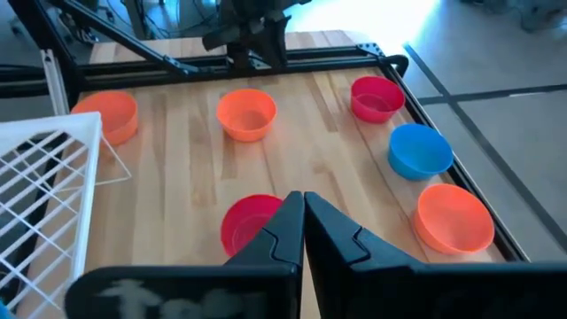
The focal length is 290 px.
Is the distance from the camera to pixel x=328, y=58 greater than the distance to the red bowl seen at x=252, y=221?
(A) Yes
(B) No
(A) Yes
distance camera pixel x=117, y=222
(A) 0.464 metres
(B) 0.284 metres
(A) 0.464 metres
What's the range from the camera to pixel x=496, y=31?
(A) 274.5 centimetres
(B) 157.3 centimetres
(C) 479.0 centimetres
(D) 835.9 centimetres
(A) 274.5 centimetres
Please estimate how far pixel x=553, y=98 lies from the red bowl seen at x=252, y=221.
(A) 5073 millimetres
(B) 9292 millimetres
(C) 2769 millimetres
(C) 2769 millimetres
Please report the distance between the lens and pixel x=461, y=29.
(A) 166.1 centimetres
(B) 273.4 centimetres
(B) 273.4 centimetres
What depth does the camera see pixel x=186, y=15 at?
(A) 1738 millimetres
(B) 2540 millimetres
(B) 2540 millimetres
